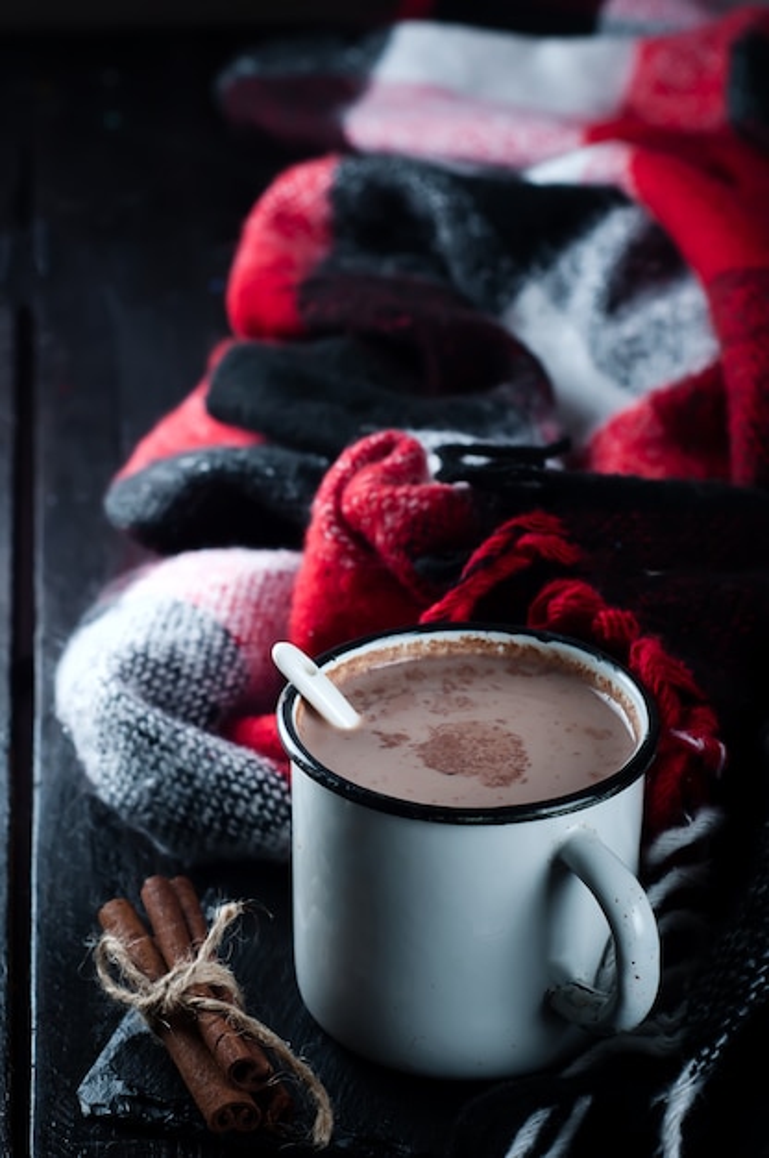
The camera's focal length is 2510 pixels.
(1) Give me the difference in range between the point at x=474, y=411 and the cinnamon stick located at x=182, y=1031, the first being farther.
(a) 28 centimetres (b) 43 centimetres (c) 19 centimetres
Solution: c
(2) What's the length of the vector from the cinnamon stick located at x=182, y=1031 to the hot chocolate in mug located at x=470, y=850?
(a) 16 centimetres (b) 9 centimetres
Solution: b
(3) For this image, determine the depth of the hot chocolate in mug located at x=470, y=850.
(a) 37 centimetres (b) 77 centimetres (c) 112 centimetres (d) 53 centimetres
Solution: d
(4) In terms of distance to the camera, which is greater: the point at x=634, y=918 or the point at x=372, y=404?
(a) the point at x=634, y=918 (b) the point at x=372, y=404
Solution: b
